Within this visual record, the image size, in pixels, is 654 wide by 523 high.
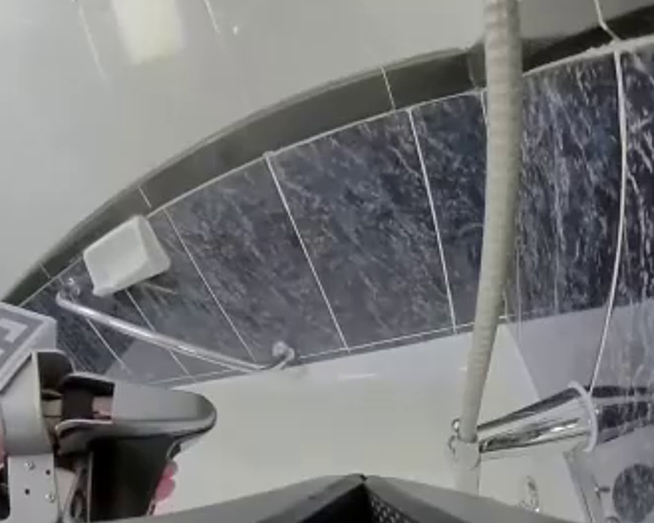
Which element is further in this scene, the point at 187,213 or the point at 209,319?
the point at 209,319

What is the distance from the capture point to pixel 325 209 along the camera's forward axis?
1.655 feet

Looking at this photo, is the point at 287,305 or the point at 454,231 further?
the point at 287,305

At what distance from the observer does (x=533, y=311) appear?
0.352 meters

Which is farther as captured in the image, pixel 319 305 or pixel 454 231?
pixel 319 305

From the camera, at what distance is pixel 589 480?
7.38 inches

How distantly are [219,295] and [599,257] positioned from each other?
0.620 metres

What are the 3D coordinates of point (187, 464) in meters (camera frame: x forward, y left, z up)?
(0.579, 0.344, -0.454)

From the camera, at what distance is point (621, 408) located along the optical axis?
14.6 centimetres

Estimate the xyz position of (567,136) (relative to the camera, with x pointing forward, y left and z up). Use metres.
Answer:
(0.191, -0.183, 0.109)

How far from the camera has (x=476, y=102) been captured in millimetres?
394

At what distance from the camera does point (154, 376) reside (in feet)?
2.600

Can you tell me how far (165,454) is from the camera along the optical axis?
0.173 metres

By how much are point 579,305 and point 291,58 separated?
48.0 centimetres

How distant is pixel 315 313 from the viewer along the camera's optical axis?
59.3 centimetres

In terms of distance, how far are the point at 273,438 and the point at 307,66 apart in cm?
66.0

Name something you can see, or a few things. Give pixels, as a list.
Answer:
- rail [175, 339]
- hose [501, 185]

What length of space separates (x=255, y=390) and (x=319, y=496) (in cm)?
65.5
